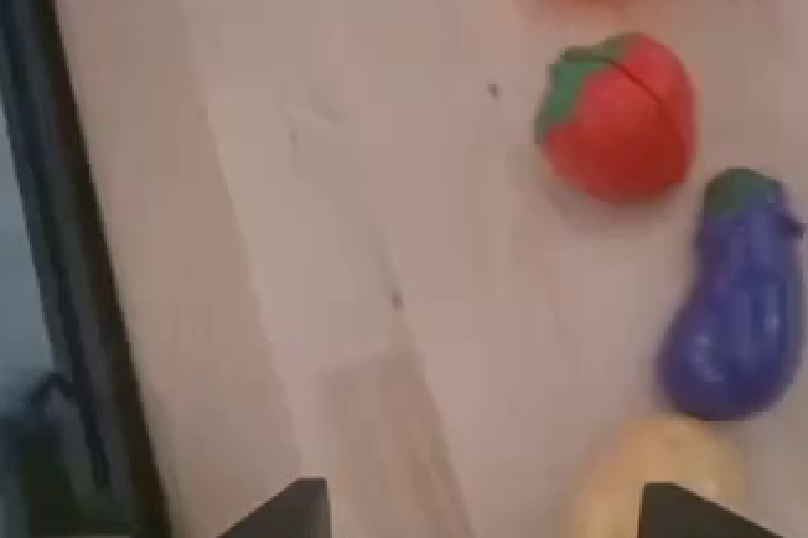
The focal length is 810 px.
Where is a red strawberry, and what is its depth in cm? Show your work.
Location: (618, 115)
Opposite edges: (615, 35), (615, 202)
Size in pixels = 202 - 35 = 167 px
True size ~ 4.4 cm
Distance = focal length * true size / size in pixels = 810 * 4.4 / 167 = 21.3 cm
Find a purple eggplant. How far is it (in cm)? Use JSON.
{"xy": [739, 306], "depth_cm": 20.3}
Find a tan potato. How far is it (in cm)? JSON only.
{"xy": [615, 511], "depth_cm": 20.3}
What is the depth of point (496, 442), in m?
0.244
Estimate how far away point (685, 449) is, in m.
0.204
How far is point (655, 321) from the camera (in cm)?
23.8
